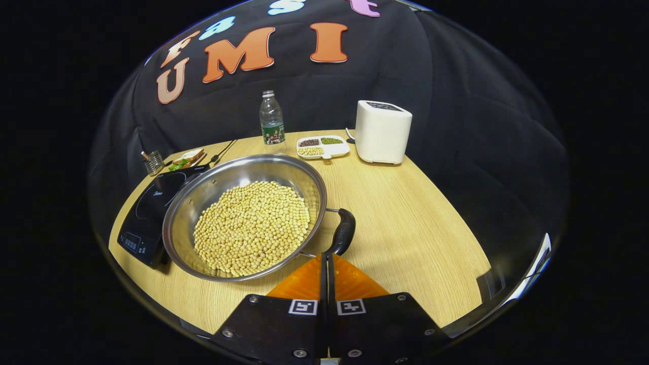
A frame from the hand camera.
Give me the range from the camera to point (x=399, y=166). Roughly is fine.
~42 cm
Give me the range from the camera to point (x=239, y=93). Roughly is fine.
~57 cm
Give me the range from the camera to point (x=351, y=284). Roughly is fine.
~9 cm
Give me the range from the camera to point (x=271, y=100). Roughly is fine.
~35 cm
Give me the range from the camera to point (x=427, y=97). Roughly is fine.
~60 cm
